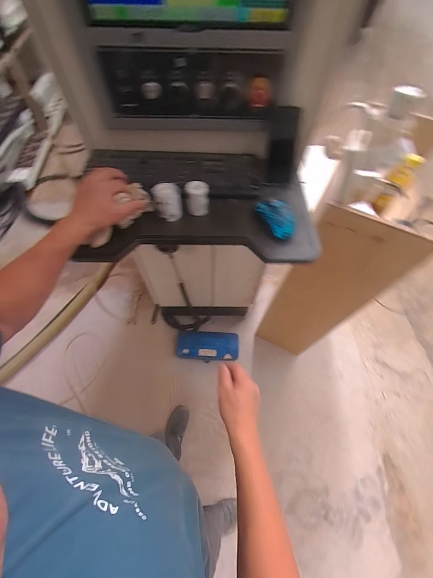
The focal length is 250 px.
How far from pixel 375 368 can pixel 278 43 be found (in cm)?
165.3

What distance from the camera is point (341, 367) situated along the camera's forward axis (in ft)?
4.810

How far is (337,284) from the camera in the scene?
2.734 ft

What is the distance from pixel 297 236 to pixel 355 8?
1.387ft

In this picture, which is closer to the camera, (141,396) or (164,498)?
(164,498)

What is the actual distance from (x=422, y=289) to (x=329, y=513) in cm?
152.1

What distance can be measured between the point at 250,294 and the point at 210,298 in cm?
22.2

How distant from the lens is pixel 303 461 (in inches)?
50.05

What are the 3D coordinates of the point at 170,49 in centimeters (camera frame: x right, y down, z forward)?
(-8.7, -45.2, 47.5)

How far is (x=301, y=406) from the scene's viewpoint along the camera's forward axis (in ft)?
4.620

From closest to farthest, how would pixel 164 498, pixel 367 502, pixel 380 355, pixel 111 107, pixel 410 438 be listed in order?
pixel 164 498, pixel 111 107, pixel 367 502, pixel 410 438, pixel 380 355

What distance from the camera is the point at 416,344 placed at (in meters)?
1.623

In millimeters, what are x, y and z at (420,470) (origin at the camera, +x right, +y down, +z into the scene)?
(1022, 908, 1259)

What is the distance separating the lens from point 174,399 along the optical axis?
1.405 m

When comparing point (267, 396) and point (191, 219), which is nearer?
point (191, 219)

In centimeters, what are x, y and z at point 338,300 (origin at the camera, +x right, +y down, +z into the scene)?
(43.3, 4.0, 88.9)

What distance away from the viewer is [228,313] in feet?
5.350

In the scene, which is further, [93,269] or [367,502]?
[93,269]

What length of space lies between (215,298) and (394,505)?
1319 millimetres

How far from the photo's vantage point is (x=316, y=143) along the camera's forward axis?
1.005 metres

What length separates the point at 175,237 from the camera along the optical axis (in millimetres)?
548

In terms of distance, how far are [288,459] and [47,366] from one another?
1.386 m

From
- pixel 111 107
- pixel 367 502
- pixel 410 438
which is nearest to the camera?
pixel 111 107
